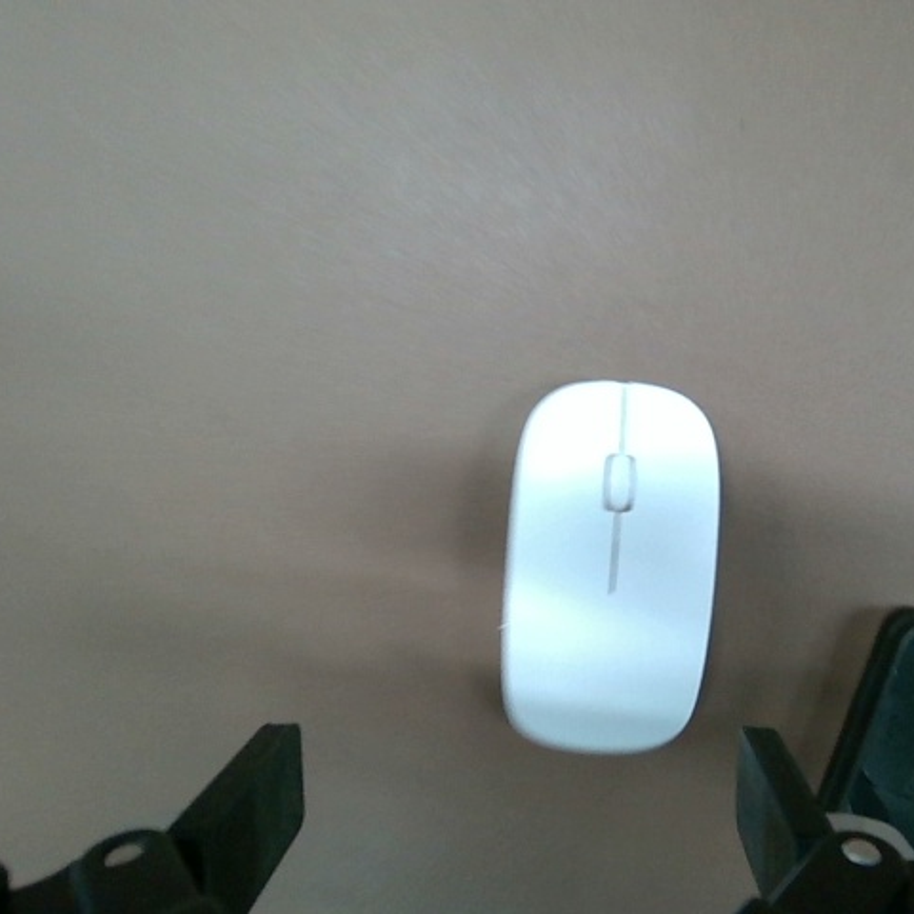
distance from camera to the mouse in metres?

Its depth is about 0.209 metres.

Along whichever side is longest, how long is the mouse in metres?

Estimated 0.112 metres.

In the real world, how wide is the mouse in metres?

0.059 metres, roughly.

